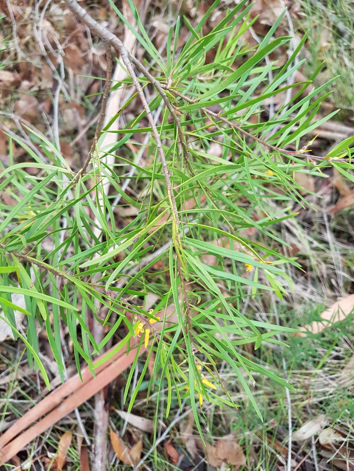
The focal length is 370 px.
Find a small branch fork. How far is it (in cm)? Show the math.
Pixel: (99, 116)
Edge pixels: (74, 185), (109, 44)
Span in the image = sqrt((109 - 74)**2 + (185 - 44)**2) = 145 px
Real span ~ 9.6 cm
Depth = focal length * real span / span in the image = 370 * 9.6 / 145 = 24.5 cm
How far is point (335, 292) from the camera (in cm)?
47.1
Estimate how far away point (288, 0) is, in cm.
51.6
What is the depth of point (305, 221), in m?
0.50
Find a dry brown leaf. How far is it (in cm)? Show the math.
Pixel: (137, 421)
Edge pixels: (114, 409), (153, 428)
Span in the image = sqrt((153 - 114)**2 + (428 - 409)**2) = 43 px
Real span ~ 5.0 cm
Depth = focal length * real span / span in the image = 370 * 5.0 / 43 = 43.0 cm
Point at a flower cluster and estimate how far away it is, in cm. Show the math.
Pixel: (146, 330)
Edge pixels: (145, 347), (153, 309)
Span in the image = sqrt((153 - 145)**2 + (347 - 309)**2) = 39 px
Real span ~ 2.7 cm
Depth = focal length * real span / span in the image = 370 * 2.7 / 39 = 25.6 cm
